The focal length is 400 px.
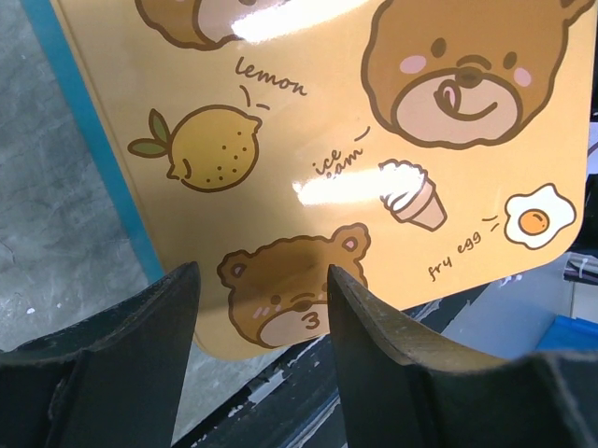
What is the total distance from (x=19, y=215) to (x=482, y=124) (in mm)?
188

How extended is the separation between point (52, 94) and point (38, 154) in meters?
0.025

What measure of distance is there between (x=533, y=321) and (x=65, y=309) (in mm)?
702

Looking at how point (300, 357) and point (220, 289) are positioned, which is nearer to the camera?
point (220, 289)

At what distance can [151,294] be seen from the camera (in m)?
0.106

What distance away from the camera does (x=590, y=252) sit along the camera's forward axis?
0.433 m

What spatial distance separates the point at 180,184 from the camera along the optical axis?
0.137 m

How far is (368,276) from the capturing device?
16.9 cm

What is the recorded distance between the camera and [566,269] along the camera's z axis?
758 millimetres

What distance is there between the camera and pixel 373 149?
0.151 meters

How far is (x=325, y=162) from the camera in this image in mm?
148

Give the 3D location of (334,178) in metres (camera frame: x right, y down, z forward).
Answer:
(0.013, -0.017, 0.151)

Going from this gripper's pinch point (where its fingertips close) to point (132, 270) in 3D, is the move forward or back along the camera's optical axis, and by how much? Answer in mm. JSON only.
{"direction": "forward", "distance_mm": 47}

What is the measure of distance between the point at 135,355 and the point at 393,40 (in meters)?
0.126

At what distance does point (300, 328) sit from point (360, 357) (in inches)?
3.26

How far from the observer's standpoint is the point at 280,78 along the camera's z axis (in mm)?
133

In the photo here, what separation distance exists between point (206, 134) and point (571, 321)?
0.833m

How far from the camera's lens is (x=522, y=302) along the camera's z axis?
61.6 cm

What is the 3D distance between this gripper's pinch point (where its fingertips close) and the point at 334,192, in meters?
0.041

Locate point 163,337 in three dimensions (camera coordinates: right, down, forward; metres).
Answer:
(-0.035, 0.029, 0.101)

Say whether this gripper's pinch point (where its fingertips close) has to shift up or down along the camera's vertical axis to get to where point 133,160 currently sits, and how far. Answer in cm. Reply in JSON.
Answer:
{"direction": "up", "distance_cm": 4.0}

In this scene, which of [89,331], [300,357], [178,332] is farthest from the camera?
[300,357]

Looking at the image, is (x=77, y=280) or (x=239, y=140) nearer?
(x=239, y=140)

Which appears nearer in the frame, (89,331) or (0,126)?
(89,331)

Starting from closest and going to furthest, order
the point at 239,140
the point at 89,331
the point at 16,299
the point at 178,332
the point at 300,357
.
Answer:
the point at 89,331 < the point at 178,332 < the point at 239,140 < the point at 16,299 < the point at 300,357

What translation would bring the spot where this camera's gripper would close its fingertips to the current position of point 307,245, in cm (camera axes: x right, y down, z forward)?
(1.7, -1.0, 0.9)

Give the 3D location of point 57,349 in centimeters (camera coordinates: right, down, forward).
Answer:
(-4.2, 2.2, 6.8)
